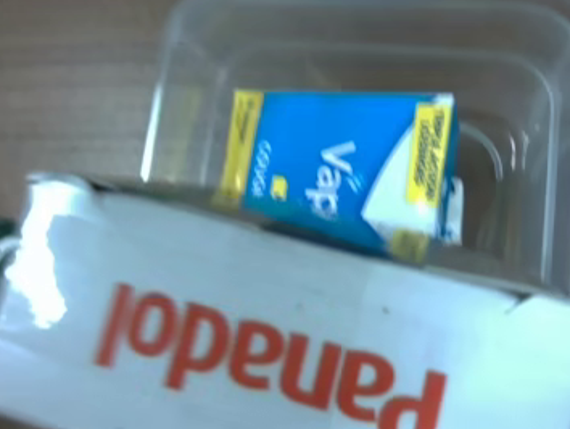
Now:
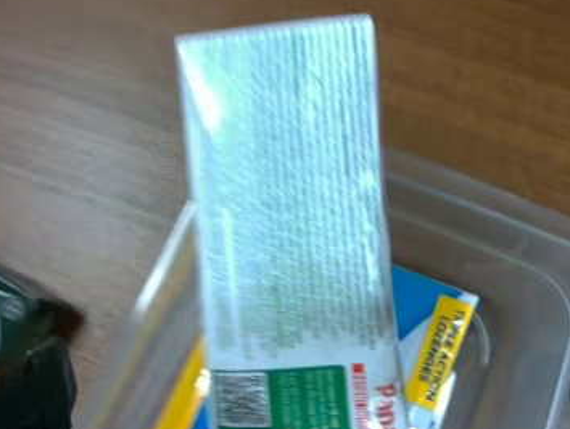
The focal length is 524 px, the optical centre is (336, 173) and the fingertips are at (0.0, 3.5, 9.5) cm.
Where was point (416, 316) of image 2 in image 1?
[398, 129]
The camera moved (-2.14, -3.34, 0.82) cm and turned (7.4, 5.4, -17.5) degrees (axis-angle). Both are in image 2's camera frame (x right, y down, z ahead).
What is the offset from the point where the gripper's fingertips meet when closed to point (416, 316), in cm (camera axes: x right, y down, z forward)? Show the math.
In image 1: (398, 129)
Lens distortion: small
Without the rotation = (398, 129) rotated by (-7.4, -5.4, 17.5) degrees = (349, 209)
Disparity in y = 209 - 316 = -107 px
Pixels from centre = 209 - 173 = 36 px
Depth = (focal length · move down - pixels from centre · move ahead) / disparity = (524 · (-3.34) - 36 · 0.82) / (-107) = (-1750.16 - 29.52) / (-107) = -1779.68 / (-107) = 16.6 cm
Right of the camera = (x - centre x) · depth / focal length = (416 - 336) · 16.6 / 524 = 2.5 cm
Down from the camera = (y - centre y) · depth / focal length = (316 - 173) · 16.6 / 524 = 4.5 cm
Offset = (right, down, depth) - fingertips = (2.5, 4.5, 16.6) - (0.0, 3.5, 9.5) = (2.5, 1.0, 7.1) cm
Would closing now pinch that exact spot? no
